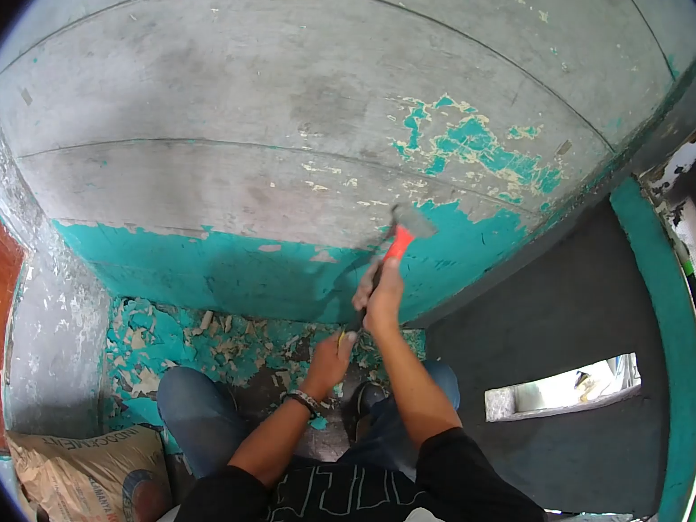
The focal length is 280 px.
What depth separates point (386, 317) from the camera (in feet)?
1.395

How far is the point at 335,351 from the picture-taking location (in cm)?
46.7

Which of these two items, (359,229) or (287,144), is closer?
(287,144)

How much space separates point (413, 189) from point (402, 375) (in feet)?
0.929

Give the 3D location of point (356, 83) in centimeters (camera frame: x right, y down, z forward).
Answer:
(0.7, -17.7, 23.3)

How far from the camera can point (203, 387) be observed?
1.143 ft

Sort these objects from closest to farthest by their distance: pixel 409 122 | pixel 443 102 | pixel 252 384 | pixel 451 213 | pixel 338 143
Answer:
pixel 443 102
pixel 409 122
pixel 338 143
pixel 451 213
pixel 252 384

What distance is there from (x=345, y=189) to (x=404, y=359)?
10.72 inches

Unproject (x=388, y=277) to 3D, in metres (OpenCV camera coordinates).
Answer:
(0.063, 0.026, 0.426)

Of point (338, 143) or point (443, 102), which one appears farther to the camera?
point (338, 143)

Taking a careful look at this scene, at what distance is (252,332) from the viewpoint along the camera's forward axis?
2.791ft

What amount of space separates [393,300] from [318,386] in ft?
0.642

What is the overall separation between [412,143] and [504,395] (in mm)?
730

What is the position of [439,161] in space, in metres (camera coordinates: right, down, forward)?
(0.117, -0.129, 0.325)

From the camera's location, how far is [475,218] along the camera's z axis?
427 mm

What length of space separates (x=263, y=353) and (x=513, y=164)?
83.9 centimetres

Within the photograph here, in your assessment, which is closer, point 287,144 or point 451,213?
point 287,144

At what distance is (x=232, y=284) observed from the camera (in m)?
0.647

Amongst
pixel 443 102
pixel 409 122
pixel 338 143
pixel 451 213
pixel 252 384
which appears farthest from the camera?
pixel 252 384

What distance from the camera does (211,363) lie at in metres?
0.755

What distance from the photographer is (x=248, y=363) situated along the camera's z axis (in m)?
0.798

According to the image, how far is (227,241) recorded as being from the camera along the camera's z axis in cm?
47.7

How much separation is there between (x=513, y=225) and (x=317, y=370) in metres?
0.447
